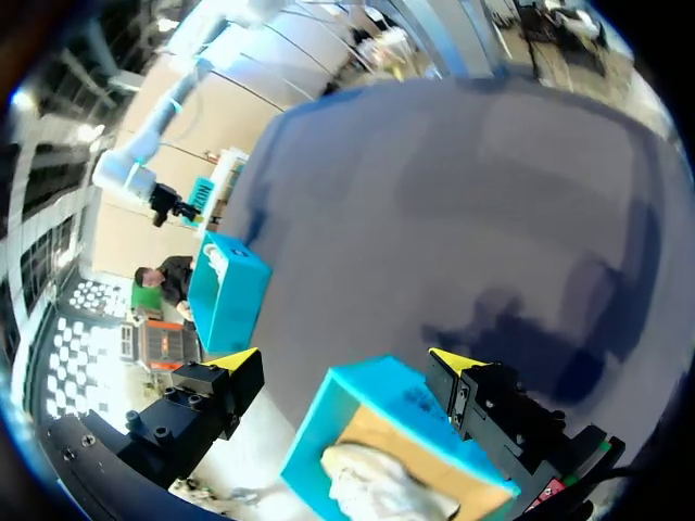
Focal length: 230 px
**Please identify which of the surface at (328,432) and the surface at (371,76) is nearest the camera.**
the surface at (328,432)

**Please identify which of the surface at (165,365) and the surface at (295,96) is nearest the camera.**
the surface at (295,96)

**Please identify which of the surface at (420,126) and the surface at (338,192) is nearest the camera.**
the surface at (420,126)

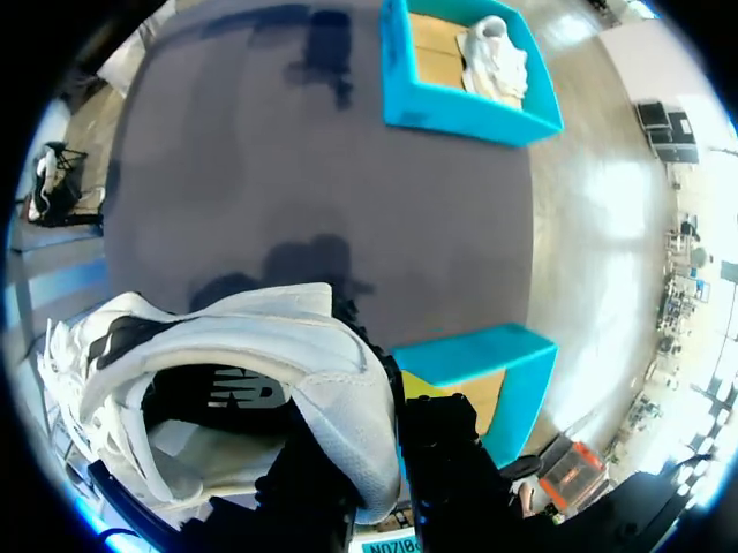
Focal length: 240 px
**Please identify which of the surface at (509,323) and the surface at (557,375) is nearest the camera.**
the surface at (509,323)

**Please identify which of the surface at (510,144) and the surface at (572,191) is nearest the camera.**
the surface at (510,144)

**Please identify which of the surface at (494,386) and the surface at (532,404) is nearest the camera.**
the surface at (532,404)

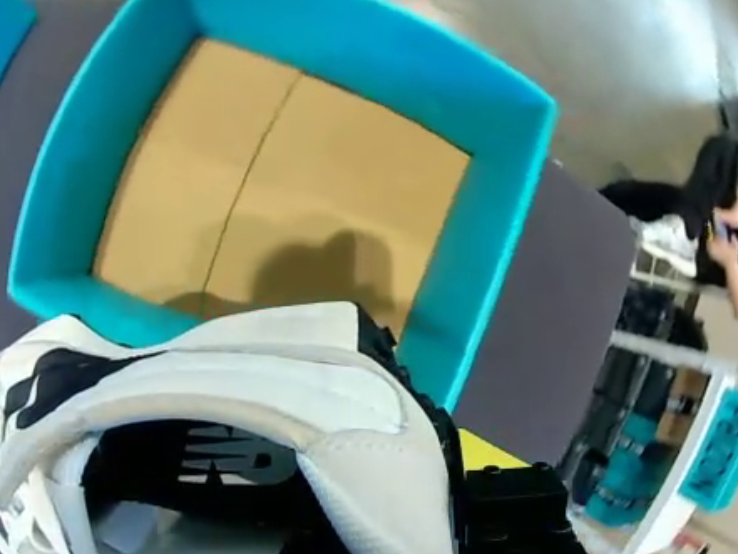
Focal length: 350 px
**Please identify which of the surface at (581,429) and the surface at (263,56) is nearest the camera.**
the surface at (263,56)

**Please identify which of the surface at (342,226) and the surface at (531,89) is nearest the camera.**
the surface at (531,89)

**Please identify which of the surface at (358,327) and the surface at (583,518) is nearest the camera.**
the surface at (358,327)

